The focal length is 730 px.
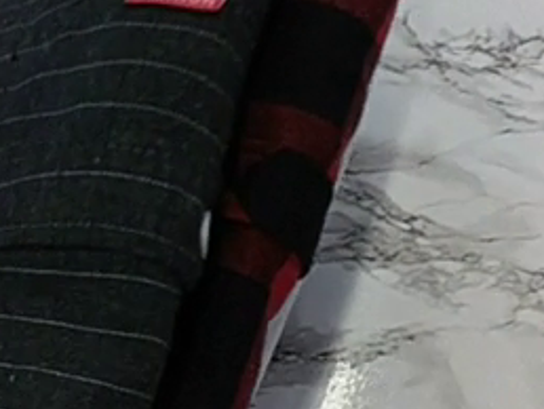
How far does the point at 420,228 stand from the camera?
1.153 ft

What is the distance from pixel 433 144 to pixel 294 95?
0.20m

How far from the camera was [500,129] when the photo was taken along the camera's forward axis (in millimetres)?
381

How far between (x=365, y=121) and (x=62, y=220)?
0.848 ft

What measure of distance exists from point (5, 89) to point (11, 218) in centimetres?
4.7

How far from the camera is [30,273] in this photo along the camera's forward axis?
0.16 m

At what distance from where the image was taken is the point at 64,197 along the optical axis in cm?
15.4

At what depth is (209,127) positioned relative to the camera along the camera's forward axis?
16.6cm

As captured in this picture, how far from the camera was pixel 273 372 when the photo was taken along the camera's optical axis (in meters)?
0.32

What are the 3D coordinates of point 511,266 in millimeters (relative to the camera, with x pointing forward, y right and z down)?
(339, 116, 30)

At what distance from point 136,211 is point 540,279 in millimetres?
245

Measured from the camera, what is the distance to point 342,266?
1.122 ft

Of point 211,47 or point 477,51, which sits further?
point 477,51

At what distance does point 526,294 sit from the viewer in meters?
0.33

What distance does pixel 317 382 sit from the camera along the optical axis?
0.31 metres

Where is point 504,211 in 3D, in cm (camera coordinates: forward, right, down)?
(35.5, 11.8, 0.4)

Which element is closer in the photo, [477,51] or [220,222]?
[220,222]

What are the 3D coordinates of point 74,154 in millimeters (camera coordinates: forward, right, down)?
(158, -44, -11)

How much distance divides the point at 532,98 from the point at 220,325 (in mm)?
290
